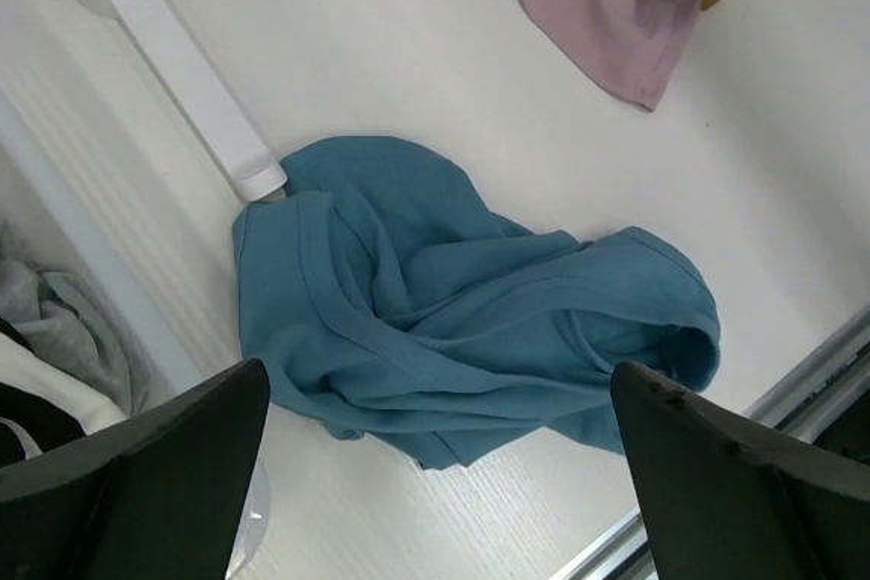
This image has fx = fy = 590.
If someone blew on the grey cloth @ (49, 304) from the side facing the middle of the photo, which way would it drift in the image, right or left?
left
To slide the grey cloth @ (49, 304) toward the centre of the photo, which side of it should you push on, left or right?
left
